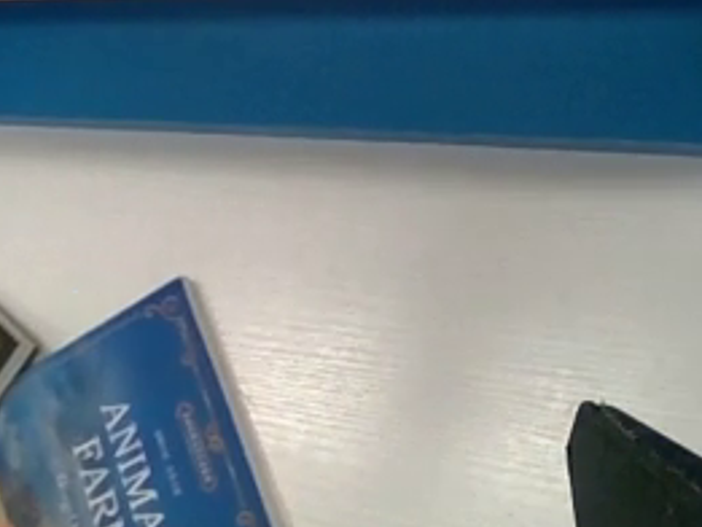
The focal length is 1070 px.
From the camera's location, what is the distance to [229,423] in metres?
0.421

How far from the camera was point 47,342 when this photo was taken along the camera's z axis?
1.565ft

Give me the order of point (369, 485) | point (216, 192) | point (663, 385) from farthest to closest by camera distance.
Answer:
point (216, 192) > point (369, 485) > point (663, 385)

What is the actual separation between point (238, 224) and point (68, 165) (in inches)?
4.04

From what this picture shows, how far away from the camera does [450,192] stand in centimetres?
41.9

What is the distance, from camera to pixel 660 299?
0.376 m

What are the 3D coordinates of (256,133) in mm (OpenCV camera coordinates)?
(-41, -56, 461)

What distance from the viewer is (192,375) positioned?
434 mm

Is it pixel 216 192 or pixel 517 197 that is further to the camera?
pixel 216 192

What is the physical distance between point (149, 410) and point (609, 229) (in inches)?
7.79

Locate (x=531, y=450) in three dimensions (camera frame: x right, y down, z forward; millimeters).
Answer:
(64, 67, 379)

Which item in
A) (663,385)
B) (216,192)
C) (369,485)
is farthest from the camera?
(216,192)

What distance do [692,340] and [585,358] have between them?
0.037 metres

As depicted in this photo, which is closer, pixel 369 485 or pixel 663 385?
pixel 663 385

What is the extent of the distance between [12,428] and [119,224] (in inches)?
4.07

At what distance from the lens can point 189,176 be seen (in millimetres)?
471

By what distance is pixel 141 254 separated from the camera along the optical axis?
470 millimetres

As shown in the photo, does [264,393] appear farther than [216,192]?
No

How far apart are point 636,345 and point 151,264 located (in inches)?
8.28

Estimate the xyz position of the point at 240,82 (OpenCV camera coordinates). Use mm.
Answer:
(-48, -79, 464)

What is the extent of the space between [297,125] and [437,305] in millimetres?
100

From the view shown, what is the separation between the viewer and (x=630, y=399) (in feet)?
1.216

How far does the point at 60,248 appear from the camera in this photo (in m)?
0.489
